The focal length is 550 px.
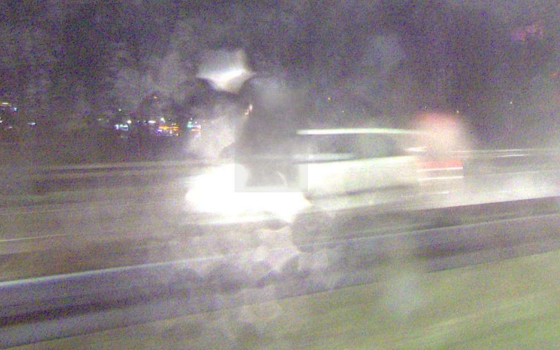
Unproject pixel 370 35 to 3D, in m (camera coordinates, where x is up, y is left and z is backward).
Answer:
(6.34, -4.26, -25.39)

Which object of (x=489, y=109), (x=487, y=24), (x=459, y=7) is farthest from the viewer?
(x=487, y=24)

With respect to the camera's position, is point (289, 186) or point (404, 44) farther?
point (404, 44)

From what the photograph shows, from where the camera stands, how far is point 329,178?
8.14 meters

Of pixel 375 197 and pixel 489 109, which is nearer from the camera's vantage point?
pixel 375 197

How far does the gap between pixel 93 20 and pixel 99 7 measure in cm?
74

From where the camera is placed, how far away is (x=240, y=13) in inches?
1258

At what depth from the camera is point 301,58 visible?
33086mm

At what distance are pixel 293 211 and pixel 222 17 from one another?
25.2 metres

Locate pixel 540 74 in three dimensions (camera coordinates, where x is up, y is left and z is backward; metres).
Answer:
(4.31, -11.80, -23.90)

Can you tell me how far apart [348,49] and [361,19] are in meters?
1.90

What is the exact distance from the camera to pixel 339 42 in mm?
30652

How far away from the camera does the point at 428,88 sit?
2730cm

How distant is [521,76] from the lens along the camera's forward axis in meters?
24.6

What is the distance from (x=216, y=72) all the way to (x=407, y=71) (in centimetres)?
908

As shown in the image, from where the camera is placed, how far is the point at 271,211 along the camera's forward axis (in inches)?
332

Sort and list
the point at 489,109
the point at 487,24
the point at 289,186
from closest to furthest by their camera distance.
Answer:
the point at 289,186 → the point at 489,109 → the point at 487,24

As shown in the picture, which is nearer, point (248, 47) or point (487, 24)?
point (248, 47)

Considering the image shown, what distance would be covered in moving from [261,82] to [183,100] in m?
8.31

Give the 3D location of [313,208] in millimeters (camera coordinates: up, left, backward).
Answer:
(-460, -506, -8089)

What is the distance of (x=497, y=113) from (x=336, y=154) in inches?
721

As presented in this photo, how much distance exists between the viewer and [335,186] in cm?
821

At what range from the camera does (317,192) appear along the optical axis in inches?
318
